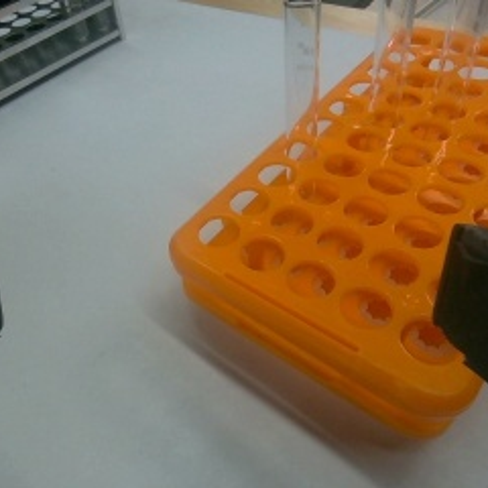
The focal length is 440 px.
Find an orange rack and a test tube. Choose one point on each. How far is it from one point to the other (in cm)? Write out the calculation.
Orange rack: at (310, 251), depth ≈ 17.7 cm
Test tube: at (299, 47), depth ≈ 18.9 cm
Gap in the image plane ≈ 8.7 cm
Depth gap = 18.9 − 17.7 = 1.2 cm
Total distance = √(gap in the image plane² + depth gap²) = √(8.7² + 1.2²) = 8.8 cm
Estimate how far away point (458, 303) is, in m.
0.078
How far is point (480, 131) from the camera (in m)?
0.213
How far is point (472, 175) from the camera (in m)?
0.199
